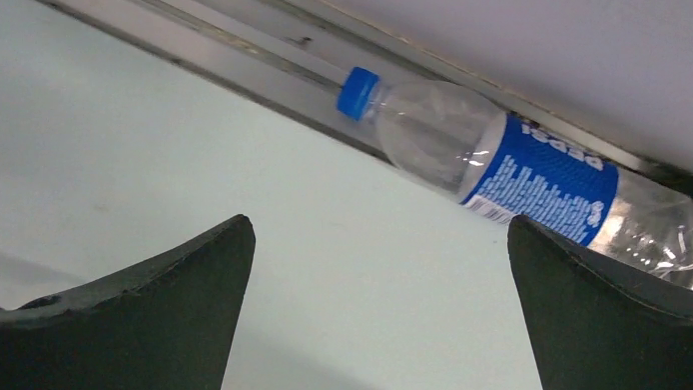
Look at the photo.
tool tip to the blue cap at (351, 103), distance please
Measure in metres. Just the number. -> 0.130
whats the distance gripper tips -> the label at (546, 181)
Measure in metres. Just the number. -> 0.137
